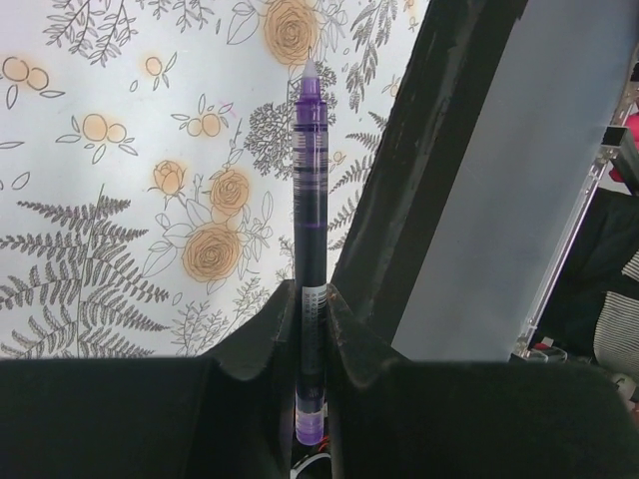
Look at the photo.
nearer the camera? the spot at pixel (215, 214) or the spot at pixel (59, 288)
Reply in plain English.
Answer: Out of the spot at pixel (215, 214) and the spot at pixel (59, 288), closest to the camera is the spot at pixel (59, 288).
nearer the camera? the spot at pixel (269, 77) or the spot at pixel (56, 287)
Reply in plain English.
Answer: Out of the spot at pixel (269, 77) and the spot at pixel (56, 287), closest to the camera is the spot at pixel (56, 287).
nearer the camera? the spot at pixel (352, 302) or the spot at pixel (171, 251)
Reply in plain English.
Answer: Out of the spot at pixel (352, 302) and the spot at pixel (171, 251), closest to the camera is the spot at pixel (171, 251).
What's the camera depth reading for the spot at pixel (177, 222)? Reply in plain English.
Answer: The camera is separated from the spot at pixel (177, 222) by 0.232 metres.
Calculate the distance from the spot at pixel (59, 288) to the spot at pixel (269, 77). Reply in plain English.
Answer: The distance from the spot at pixel (59, 288) to the spot at pixel (269, 77) is 0.168 metres.
